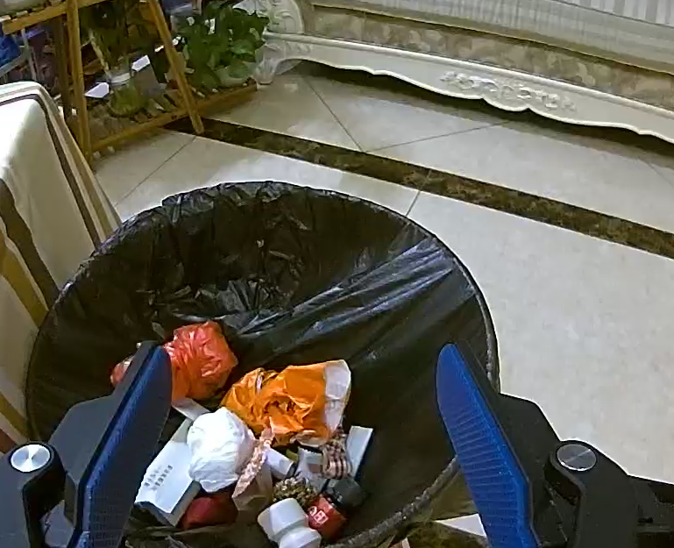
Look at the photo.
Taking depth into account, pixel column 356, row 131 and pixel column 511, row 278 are 0.656m apart.
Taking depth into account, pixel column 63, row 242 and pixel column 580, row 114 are 1.383m apart.
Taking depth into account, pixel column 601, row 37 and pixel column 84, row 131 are 1.386m apart.
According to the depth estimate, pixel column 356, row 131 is 1.493m from the camera.
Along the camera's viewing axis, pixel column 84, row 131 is 1.306m out.
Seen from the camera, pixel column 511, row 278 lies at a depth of 1.089m.
